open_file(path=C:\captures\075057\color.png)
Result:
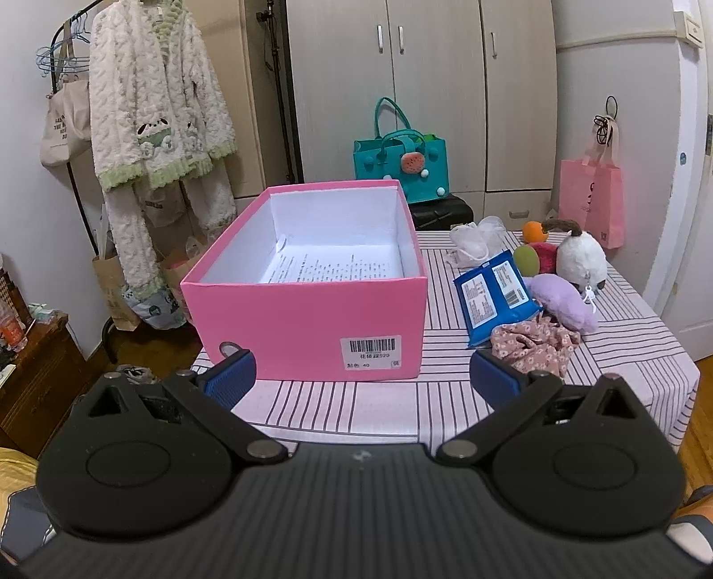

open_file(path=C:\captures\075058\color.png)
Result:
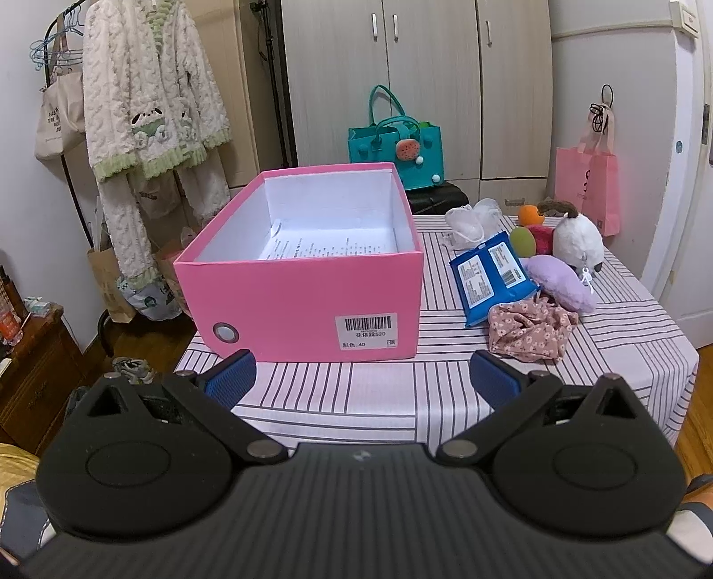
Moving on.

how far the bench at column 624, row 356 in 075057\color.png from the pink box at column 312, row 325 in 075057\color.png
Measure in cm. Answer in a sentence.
It's about 33.9 centimeters.
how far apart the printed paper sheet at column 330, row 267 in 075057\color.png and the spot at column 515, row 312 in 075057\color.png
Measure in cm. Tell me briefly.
About 27.0 centimeters.
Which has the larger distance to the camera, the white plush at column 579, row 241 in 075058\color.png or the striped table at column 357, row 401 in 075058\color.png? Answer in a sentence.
It would be the white plush.
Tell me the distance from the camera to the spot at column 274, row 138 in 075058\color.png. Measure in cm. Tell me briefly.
Around 130.6 centimeters.
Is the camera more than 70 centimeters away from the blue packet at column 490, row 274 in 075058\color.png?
no
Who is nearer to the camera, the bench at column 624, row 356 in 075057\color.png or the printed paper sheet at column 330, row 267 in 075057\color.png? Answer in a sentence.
The bench is nearer.
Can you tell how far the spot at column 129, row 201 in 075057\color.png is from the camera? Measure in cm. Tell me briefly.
74.3 centimeters from the camera.
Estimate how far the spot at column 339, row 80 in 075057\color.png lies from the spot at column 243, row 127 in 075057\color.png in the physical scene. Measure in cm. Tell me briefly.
Looks like 41.4 centimeters.
